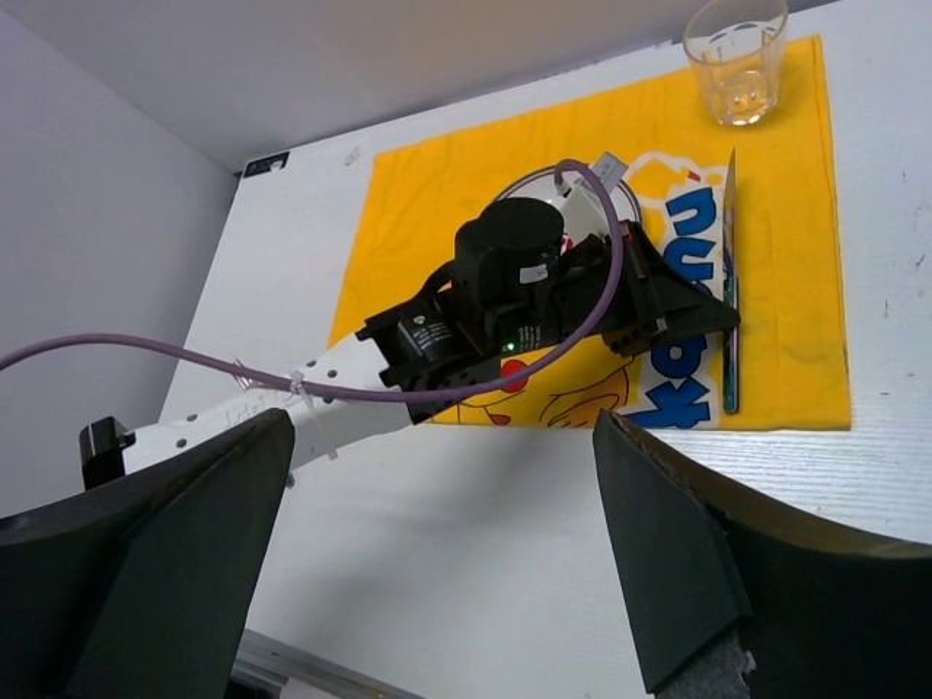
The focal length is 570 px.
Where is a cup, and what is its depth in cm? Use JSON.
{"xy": [736, 37], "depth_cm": 53.4}
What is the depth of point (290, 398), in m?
0.379
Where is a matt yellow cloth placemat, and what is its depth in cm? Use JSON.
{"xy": [431, 185], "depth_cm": 73.7}
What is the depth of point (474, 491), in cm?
55.9
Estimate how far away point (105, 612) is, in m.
0.073
